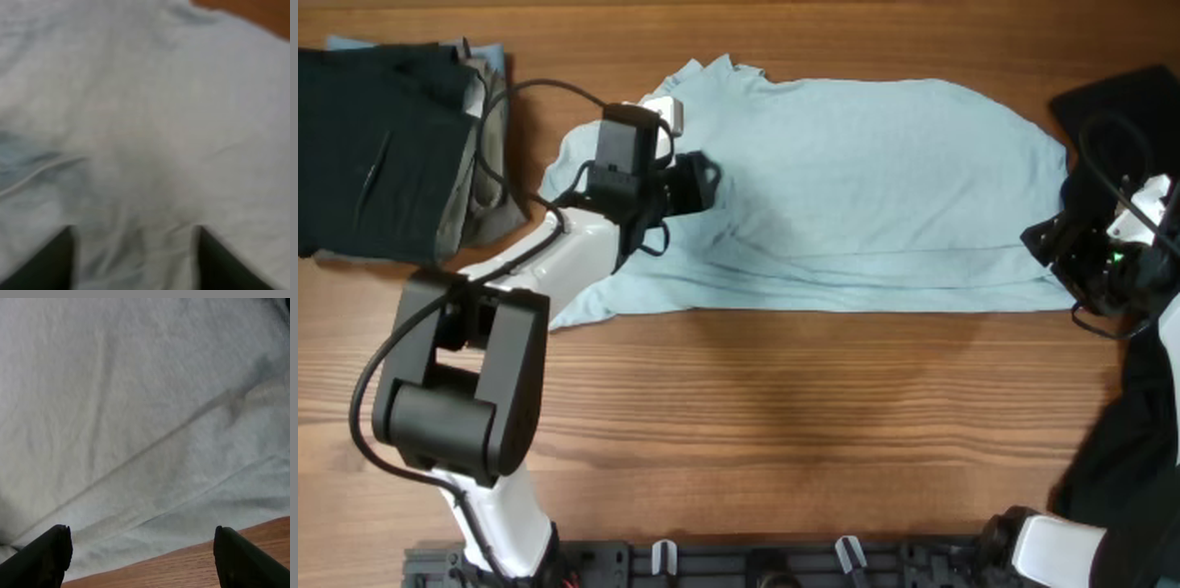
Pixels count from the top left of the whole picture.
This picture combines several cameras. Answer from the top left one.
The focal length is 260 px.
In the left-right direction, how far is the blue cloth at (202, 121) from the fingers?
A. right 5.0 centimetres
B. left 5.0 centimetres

A. right 5.0 centimetres

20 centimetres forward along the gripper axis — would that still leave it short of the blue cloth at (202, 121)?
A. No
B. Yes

A. No

